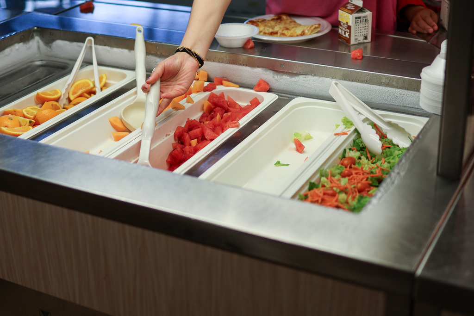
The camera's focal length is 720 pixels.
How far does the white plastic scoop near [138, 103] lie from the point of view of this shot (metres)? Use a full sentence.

The white plastic scoop near [138, 103] is at a depth of 1.843 metres.

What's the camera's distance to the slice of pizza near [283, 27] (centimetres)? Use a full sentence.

The estimated depth of the slice of pizza near [283, 27] from the camera is 204.6 centimetres.

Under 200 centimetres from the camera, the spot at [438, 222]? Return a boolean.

true

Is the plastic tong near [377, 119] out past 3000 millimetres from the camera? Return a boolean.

false

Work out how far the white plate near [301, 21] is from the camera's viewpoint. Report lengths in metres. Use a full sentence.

Seen from the camera, the white plate near [301, 21] lies at a depth of 2.142 metres.

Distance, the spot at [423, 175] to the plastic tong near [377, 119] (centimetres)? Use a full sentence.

The straight-line distance between the spot at [423, 175] and the plastic tong near [377, 119] is 35.5 centimetres.

